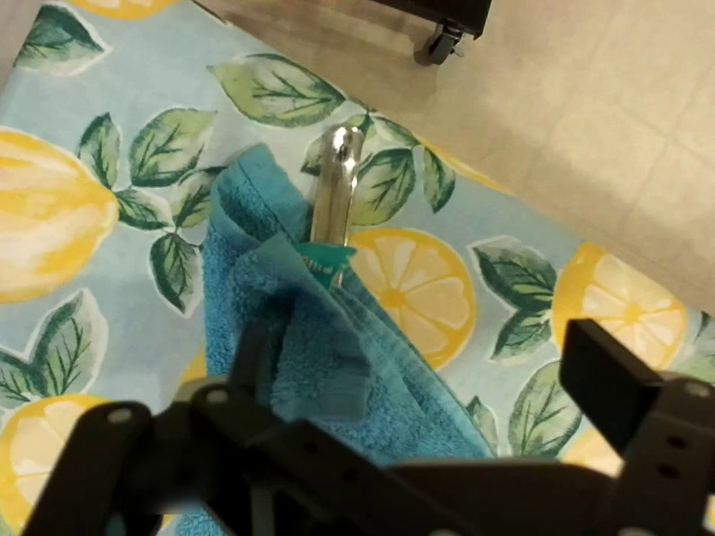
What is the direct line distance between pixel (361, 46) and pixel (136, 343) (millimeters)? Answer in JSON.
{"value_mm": 843}
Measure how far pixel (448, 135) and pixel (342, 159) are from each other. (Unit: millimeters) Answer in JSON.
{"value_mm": 816}
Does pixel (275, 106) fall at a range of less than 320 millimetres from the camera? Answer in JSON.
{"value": true}
